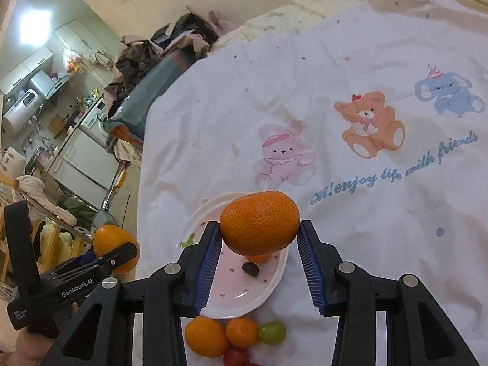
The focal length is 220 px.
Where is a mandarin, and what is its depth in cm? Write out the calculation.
Pixel: (260, 222)
Endpoints: (251, 193), (269, 252)
Size in the image = √((269 − 251)² + (252 − 193)²) = 62 px
Actual size ≈ 3.3 cm
Distance = focal length × actual size / size in the image = 220 × 3.3 / 62 = 11.7 cm
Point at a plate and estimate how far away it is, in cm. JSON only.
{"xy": [233, 305], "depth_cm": 25.7}
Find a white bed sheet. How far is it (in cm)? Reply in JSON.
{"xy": [393, 219], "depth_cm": 21.7}
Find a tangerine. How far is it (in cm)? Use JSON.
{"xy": [242, 331], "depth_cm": 21.2}
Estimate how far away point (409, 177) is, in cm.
23.6
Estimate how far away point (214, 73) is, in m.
0.674
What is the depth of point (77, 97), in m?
2.007
